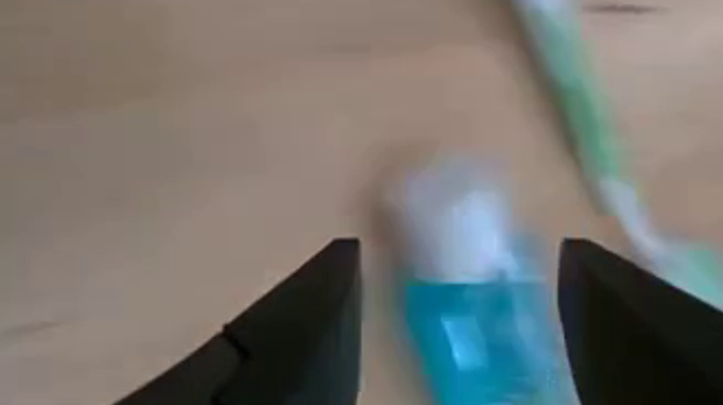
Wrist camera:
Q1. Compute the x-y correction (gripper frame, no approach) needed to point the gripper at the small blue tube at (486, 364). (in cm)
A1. right by 1.0 cm; down by 5.4 cm

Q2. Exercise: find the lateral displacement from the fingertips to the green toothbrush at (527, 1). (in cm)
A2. right by 2.1 cm

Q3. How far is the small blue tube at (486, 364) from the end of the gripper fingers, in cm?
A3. about 7.3 cm

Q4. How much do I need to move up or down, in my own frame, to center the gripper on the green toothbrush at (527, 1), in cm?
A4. up by 2.7 cm

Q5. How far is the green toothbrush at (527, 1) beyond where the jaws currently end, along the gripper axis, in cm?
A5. about 8.5 cm

